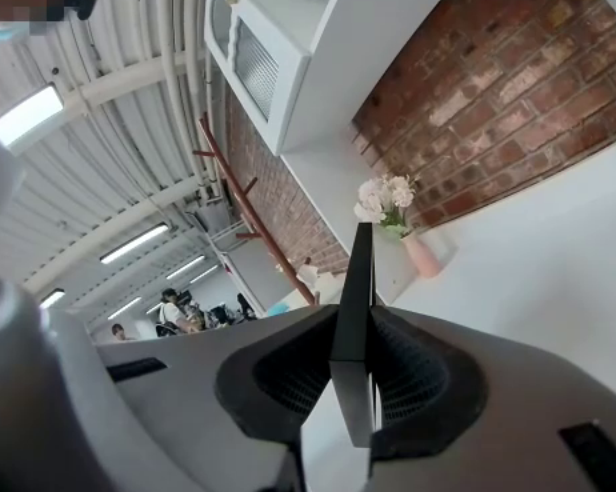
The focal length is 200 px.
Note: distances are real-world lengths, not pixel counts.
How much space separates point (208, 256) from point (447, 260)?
18.218 feet

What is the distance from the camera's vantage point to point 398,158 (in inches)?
22.05

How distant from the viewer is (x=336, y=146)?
1.898 feet

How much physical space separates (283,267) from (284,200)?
0.937 m

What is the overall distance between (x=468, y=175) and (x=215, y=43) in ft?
3.075

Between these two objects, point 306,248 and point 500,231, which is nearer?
point 500,231

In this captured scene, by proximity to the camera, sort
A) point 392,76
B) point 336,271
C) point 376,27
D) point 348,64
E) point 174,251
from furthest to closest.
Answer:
point 174,251
point 336,271
point 392,76
point 348,64
point 376,27

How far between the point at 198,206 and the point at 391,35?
13.318 feet

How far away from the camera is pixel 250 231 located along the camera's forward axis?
327.6cm

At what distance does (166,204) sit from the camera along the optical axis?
3037mm

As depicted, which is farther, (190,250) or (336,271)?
(190,250)

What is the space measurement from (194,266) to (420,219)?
564.3 centimetres

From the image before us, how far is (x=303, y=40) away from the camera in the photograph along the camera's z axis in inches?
9.88

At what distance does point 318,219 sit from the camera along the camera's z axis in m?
1.305

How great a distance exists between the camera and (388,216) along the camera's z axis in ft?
1.337

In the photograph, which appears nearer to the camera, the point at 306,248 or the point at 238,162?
the point at 306,248

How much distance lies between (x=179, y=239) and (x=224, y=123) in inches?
140.04

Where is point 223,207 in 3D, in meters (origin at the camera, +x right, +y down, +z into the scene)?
(-1.644, -0.699, 3.840)

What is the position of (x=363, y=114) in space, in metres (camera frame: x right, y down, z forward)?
(0.171, -0.440, 0.565)

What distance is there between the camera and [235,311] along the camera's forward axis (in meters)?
5.037

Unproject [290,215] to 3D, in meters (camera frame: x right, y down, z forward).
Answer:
(-0.153, -0.251, 1.684)

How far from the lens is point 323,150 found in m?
0.561

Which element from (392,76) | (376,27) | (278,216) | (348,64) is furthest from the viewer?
(278,216)
